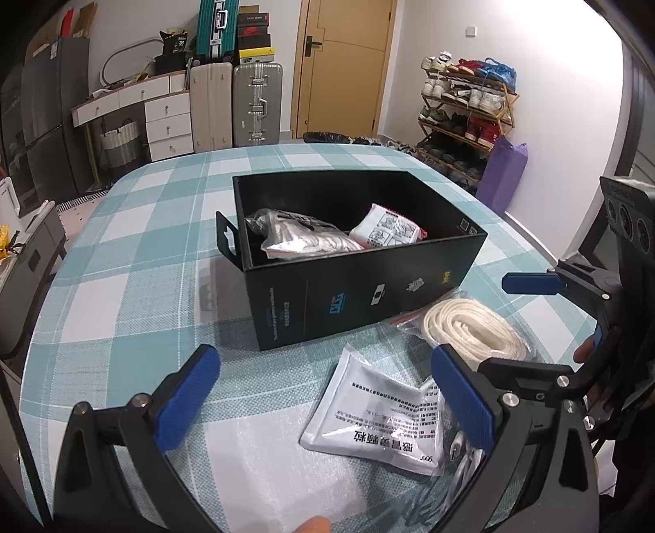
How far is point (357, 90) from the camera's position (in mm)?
1977

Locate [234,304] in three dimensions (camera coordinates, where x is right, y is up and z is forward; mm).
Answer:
(-71, -25, 185)

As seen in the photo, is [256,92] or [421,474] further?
[256,92]

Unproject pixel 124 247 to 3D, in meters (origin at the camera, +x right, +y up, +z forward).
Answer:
(-0.229, 0.029, 0.218)

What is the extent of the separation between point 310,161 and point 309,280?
15.03 inches

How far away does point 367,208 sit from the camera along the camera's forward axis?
0.867 feet

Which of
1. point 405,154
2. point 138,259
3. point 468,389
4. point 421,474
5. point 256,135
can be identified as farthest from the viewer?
point 256,135

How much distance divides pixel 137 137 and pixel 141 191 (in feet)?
5.508

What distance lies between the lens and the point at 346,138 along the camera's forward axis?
1.192 meters

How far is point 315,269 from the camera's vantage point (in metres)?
0.125

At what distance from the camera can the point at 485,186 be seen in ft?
3.795

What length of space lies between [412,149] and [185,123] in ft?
5.774

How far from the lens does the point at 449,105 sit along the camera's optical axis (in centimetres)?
136.0

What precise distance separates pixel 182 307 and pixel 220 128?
177.2 cm

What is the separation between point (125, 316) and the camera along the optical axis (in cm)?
15.7

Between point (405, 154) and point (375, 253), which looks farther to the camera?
point (405, 154)

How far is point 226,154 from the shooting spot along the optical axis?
17.89 inches

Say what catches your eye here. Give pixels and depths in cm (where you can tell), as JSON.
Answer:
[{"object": "white medicine sachet", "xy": [381, 414], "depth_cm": 12.8}, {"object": "black open box", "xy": [328, 287], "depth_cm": 13.8}, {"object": "shoe rack", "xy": [463, 115], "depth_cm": 125.3}, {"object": "bagged cream rope coil", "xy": [475, 332]}, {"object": "round table", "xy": [123, 287], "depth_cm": 17.8}]
